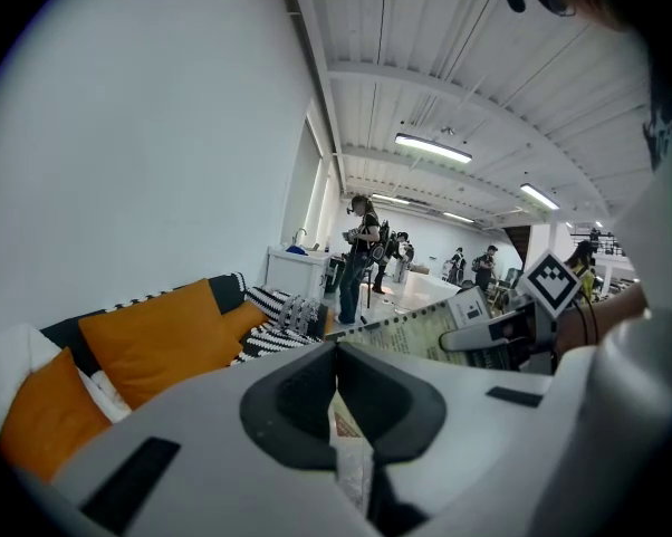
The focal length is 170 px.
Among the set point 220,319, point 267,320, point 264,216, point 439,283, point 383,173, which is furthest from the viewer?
point 383,173

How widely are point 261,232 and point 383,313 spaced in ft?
7.28

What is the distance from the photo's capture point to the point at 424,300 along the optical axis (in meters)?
3.11

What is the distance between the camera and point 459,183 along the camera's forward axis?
3.28 meters

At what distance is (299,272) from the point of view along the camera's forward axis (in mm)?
1462

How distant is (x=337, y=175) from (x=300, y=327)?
434.0 centimetres

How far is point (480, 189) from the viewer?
2789 mm

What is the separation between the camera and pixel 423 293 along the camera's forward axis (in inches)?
126.97

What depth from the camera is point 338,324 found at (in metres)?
2.04

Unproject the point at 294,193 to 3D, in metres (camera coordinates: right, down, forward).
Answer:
(-0.567, -1.020, 2.129)

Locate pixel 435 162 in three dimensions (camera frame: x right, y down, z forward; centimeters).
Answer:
(203.2, -212.1, 277.1)

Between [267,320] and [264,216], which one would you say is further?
[264,216]

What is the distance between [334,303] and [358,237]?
4.291ft

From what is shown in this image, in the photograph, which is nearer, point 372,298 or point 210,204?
point 210,204

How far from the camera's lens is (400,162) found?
9.511ft

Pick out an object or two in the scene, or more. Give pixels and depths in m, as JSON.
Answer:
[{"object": "book", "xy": [429, 332], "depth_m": 0.217}]

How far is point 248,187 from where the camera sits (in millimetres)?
950

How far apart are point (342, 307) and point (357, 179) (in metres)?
4.07
